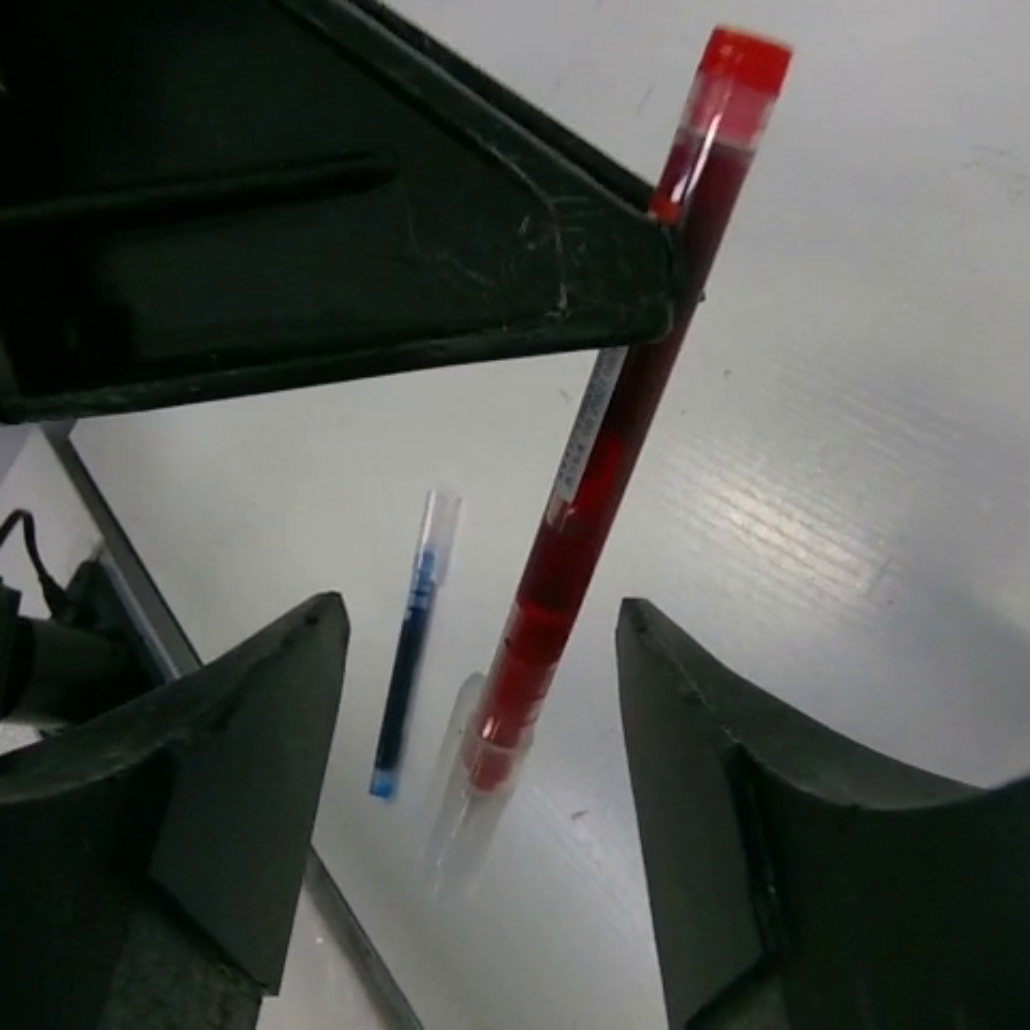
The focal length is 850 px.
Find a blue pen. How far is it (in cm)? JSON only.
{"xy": [440, 505], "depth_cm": 40.5}
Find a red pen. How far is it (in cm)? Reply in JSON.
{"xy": [741, 69], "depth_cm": 8.8}
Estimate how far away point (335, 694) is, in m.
0.146
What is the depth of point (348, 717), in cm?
40.1
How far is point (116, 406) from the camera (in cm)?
10.2
